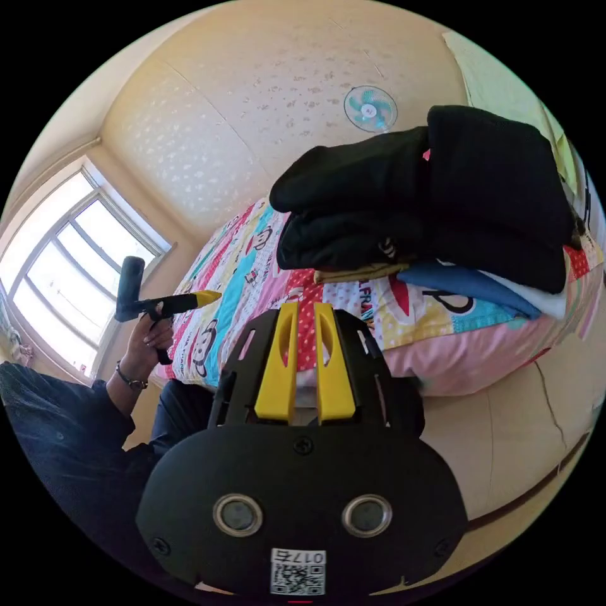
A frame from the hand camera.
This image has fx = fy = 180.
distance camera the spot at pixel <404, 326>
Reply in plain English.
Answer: Approximately 8.3 inches.
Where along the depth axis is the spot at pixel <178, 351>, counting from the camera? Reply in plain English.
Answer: About 22.4 inches from the camera.
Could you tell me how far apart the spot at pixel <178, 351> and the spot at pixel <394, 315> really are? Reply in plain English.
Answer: Looks like 28.0 inches.
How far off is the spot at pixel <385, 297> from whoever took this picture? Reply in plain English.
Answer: Depth: 9.8 inches.
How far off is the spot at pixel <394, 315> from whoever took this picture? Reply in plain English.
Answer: Its depth is about 8.9 inches.
